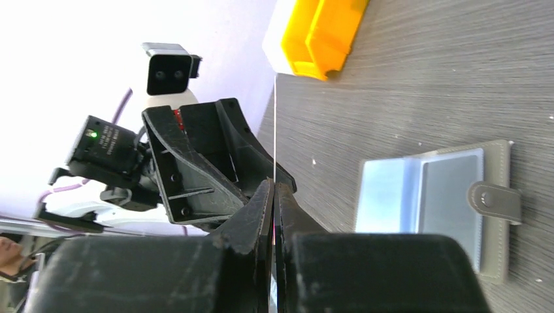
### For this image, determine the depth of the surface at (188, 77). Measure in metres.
0.274

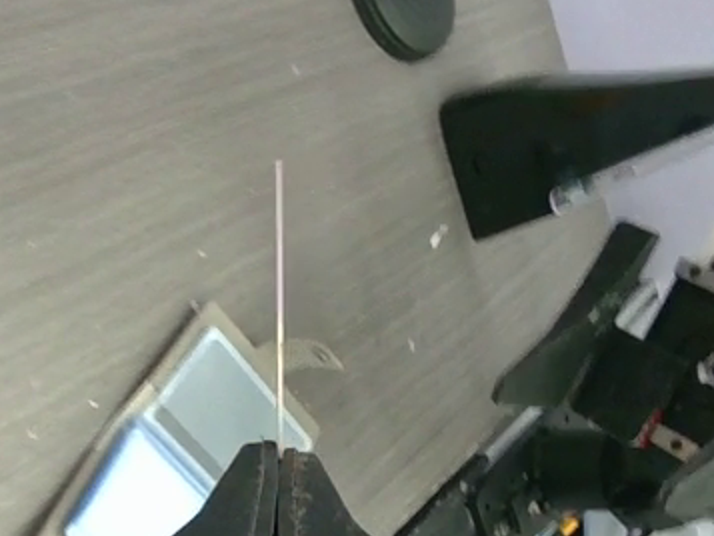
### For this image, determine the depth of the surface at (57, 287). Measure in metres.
0.390

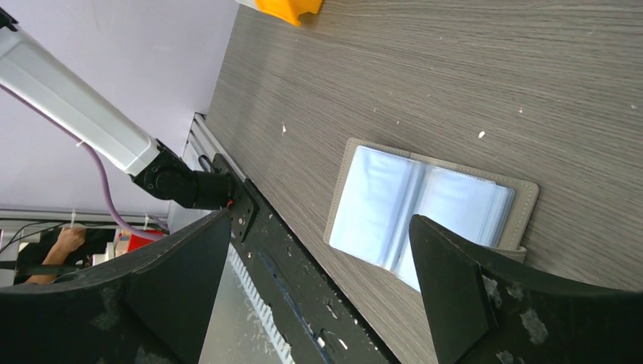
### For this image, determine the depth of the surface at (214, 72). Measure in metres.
0.734

